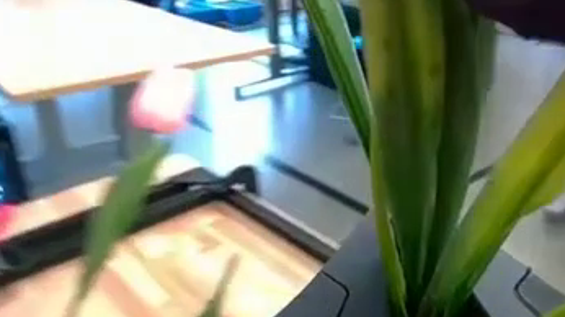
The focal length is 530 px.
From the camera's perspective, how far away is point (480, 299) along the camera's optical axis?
0.218 feet

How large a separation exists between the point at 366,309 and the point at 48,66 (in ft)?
5.312

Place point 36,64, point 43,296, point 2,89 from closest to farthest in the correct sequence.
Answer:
1. point 43,296
2. point 2,89
3. point 36,64

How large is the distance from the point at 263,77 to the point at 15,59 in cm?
248.6

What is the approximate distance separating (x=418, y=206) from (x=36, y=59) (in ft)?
5.529

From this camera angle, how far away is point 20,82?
1.393 meters

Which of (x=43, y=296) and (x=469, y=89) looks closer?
(x=469, y=89)

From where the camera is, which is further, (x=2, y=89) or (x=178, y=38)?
(x=178, y=38)

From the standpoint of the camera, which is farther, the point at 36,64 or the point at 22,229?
the point at 36,64

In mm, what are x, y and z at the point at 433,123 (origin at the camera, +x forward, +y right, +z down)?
(78, 23, -5)

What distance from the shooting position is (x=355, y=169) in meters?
2.664

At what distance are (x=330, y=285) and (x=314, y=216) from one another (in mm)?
2236

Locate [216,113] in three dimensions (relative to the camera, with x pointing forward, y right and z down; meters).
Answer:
(3.480, -0.404, -0.288)

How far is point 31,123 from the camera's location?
2.644m

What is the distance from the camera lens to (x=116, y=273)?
670 mm

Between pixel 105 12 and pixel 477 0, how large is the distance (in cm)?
234.1

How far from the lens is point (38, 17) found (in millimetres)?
2191

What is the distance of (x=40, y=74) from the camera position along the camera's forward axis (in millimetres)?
1451

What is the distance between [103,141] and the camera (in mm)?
2922

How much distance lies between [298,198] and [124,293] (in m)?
1.832

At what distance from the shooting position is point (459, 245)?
0.247 ft

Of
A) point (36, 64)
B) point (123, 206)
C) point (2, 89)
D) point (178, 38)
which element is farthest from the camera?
point (178, 38)

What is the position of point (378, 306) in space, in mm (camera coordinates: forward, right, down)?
(66, 12, 18)
